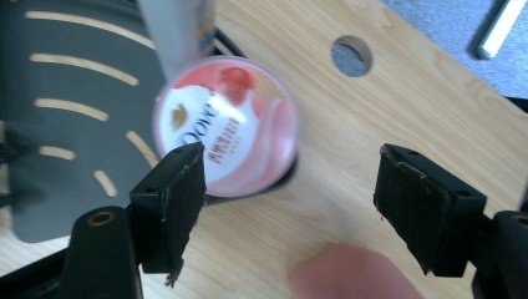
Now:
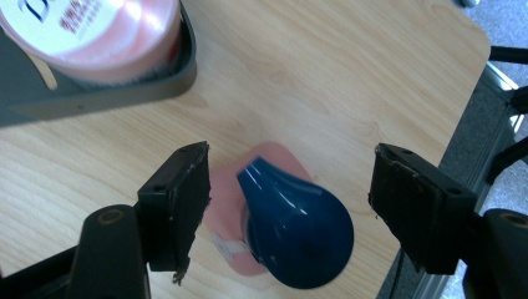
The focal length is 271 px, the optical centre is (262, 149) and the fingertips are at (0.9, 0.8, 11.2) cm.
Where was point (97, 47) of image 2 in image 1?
[237, 176]
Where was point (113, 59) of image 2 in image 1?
[249, 185]
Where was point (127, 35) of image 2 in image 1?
[260, 163]
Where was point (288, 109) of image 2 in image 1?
[362, 199]
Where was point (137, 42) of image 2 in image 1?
[268, 169]
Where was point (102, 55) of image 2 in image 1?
[240, 182]
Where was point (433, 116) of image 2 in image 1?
[495, 203]
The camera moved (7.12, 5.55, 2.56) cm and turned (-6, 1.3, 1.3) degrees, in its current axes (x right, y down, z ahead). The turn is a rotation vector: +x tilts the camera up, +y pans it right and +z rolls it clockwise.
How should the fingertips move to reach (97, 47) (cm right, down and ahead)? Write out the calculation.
Match in image 1: (237, 176)
Lens distortion: small
With the camera's turn undone = (237, 176) rotated by (6, -1.3, -1.3) degrees = (231, 148)
Parallax in x = 231 - 97 = 134 px
Pixels from centre = 231 - 262 = -31 px
Depth = (focal length * move right - pixels from centre * move ahead) / parallax = (271 * 7.12 - (-31) * 2.56) / 134 = (1929.52 - (-79.36)) / 134 = 2008.88 / 134 = 15.0 cm
Right of the camera = (x - centre x) * depth / focal length = (97 - 262) * 15.0 / 271 = -9.1 cm
Down from the camera = (y - centre y) * depth / focal length = (47 - 149) * 15.0 / 271 = -5.6 cm
From the fingertips = (right, down, depth) - fingertips = (-9.1, -5.6, 15.0) - (0.9, 0.8, 11.2) = (-10.0, -6.4, 3.8) cm
Would closing now pinch that exact spot? no
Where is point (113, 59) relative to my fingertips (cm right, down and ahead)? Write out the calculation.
Match in image 1: (249, 185)
Lens distortion: small
With the camera's turn undone = (249, 185) rotated by (6, -1.3, -1.3) degrees = (243, 157)
Parallax in x = 243 - 113 = 130 px
Pixels from centre = 243 - 262 = -19 px
Depth = (focal length * move right - pixels from centre * move ahead) / parallax = (271 * 7.12 - (-19) * 2.56) / 130 = (1929.52 - (-48.64)) / 130 = 1978.16 / 130 = 15.2 cm
Right of the camera = (x - centre x) * depth / focal length = (113 - 262) * 15.2 / 271 = -8.4 cm
Down from the camera = (y - centre y) * depth / focal length = (59 - 149) * 15.2 / 271 = -5.0 cm
From the fingertips = (right, down, depth) - fingertips = (-8.4, -5.0, 15.2) - (0.9, 0.8, 11.2) = (-9.3, -5.8, 4.0) cm
Would closing now pinch that exact spot? no
